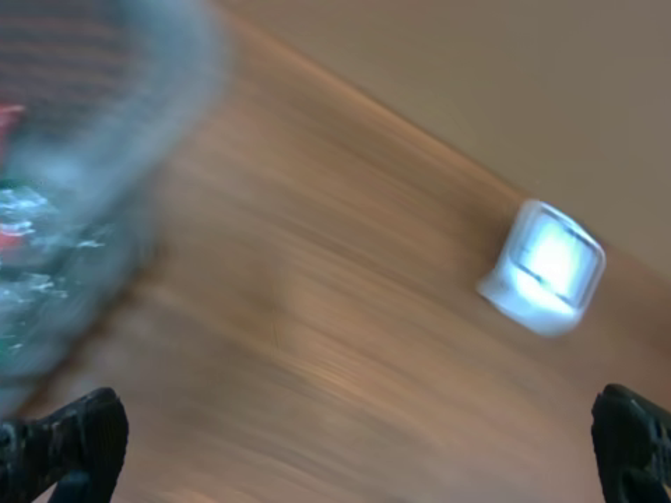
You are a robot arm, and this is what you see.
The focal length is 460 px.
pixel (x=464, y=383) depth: 53.1 cm
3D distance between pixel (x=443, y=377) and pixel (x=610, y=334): 28.2 cm
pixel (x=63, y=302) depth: 43.5 cm
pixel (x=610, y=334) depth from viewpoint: 62.0 cm
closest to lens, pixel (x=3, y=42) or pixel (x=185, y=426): pixel (x=185, y=426)
